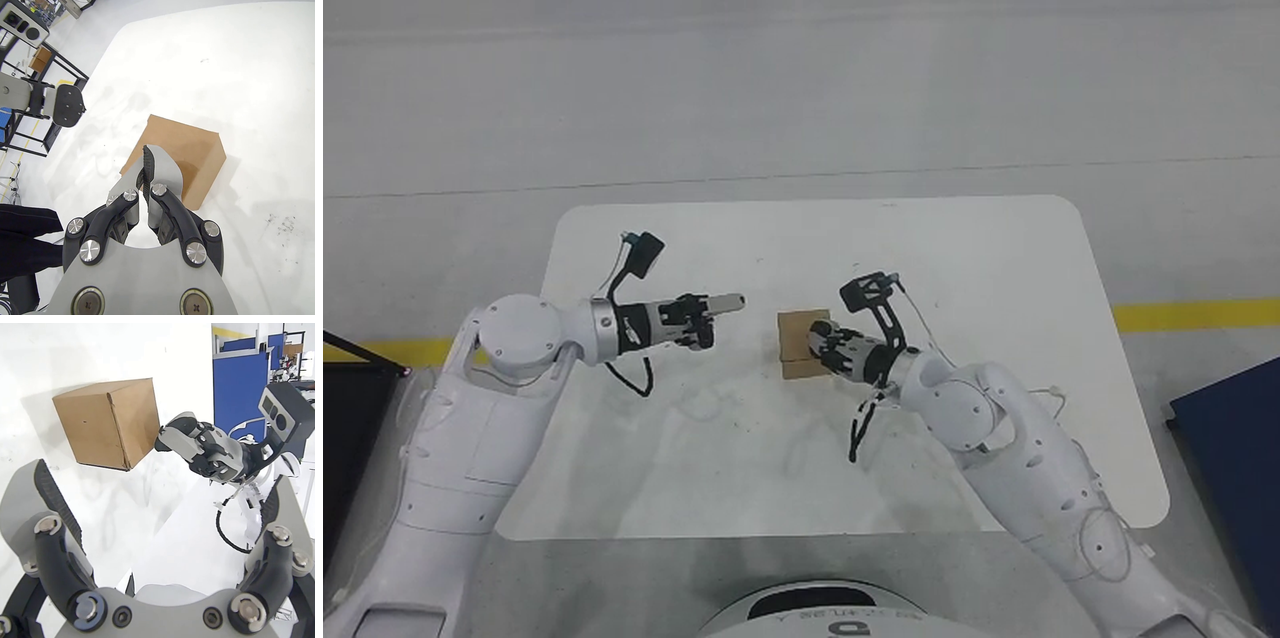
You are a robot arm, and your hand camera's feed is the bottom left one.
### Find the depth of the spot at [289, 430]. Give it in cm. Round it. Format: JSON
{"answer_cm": 21}

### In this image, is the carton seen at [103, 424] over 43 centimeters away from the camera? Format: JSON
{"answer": false}

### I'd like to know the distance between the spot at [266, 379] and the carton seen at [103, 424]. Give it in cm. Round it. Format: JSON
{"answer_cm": 109}

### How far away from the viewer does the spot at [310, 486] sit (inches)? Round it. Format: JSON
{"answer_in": 226}

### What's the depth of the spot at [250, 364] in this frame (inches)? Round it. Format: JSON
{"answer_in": 39}

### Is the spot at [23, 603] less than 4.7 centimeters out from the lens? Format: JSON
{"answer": false}

